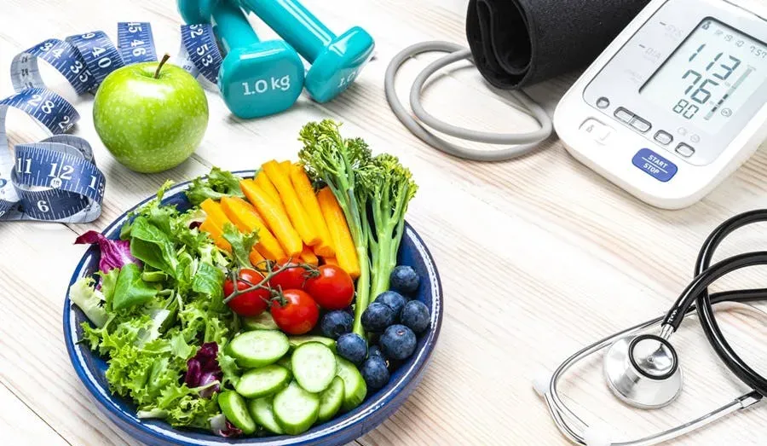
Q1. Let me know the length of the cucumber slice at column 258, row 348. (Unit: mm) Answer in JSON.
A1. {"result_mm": 32}

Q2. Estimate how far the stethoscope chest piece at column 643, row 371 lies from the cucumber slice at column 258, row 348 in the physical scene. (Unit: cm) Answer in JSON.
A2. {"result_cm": 22.1}

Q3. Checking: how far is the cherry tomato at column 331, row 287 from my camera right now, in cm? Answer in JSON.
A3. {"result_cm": 69.5}

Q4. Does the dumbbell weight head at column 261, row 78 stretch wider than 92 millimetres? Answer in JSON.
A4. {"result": false}

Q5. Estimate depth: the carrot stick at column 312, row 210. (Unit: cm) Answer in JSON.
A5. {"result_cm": 75.6}

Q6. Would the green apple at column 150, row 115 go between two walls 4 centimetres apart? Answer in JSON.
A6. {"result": false}

